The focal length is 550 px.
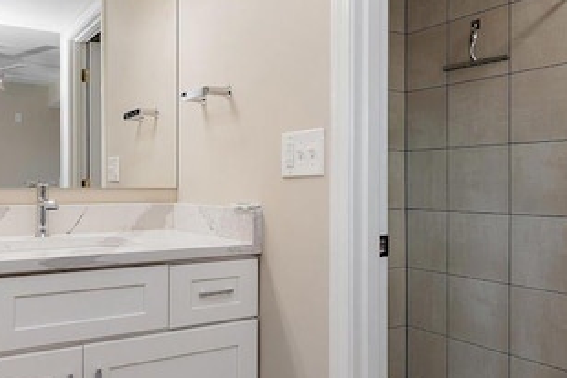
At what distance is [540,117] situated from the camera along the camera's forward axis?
2468 millimetres

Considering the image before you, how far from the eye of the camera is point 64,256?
4.46 ft

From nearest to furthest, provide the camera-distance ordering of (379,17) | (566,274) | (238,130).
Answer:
(379,17)
(238,130)
(566,274)

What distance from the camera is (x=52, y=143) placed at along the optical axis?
1968mm

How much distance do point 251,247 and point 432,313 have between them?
1585 mm

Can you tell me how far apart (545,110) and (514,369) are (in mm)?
1145

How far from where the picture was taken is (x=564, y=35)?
238cm

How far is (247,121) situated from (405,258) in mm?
1588

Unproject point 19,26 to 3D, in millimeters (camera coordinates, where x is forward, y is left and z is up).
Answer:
(1921, 989, 608)

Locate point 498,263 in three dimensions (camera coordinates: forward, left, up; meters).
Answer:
(2.66, -0.97, -0.34)

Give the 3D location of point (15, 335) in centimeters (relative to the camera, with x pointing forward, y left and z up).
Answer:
(130, 66, -36)

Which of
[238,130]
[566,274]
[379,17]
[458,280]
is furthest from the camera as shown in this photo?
[458,280]

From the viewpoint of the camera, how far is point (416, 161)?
301cm

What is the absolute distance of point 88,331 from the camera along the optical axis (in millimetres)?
1408

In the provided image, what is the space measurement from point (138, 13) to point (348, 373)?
61.4 inches

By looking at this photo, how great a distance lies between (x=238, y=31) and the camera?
183cm

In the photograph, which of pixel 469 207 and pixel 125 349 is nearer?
pixel 125 349

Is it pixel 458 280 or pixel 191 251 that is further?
pixel 458 280

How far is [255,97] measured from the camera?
1.75 meters

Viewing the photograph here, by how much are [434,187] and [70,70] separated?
1.89 meters

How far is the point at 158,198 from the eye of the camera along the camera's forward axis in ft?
7.21

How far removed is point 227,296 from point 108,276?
393 millimetres

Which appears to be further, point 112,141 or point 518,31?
point 518,31
